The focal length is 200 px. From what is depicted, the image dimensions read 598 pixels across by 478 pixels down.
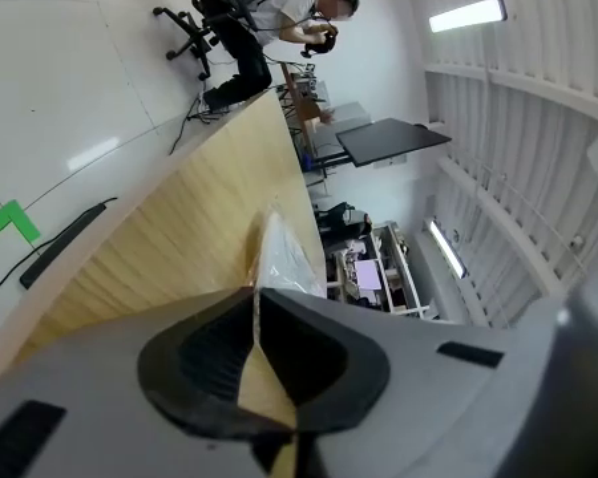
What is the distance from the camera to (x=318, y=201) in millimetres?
3838

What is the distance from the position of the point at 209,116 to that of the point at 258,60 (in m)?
0.573

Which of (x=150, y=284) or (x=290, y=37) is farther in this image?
(x=290, y=37)

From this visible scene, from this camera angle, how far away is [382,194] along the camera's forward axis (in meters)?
3.780

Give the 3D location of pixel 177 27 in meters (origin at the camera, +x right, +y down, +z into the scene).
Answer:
(-0.868, -1.611, 0.801)

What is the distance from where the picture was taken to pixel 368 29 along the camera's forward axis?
1.914m

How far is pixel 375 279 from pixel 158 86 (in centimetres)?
360.0

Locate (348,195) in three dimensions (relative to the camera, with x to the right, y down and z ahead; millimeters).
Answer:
(955, -786, 3766)

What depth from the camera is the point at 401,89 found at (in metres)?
2.553

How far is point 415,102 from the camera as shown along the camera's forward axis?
270.3cm

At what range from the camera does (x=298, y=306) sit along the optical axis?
0.309ft

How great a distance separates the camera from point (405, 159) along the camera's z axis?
128.28 inches

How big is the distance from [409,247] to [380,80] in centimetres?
374.3

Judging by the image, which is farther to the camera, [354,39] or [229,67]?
[354,39]

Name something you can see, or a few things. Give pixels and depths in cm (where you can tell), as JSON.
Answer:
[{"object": "bag", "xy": [286, 259]}, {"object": "counter", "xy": [173, 238], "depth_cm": 8.2}]

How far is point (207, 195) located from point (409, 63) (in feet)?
12.587

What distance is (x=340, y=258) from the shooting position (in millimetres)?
2845

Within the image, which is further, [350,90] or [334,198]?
[334,198]
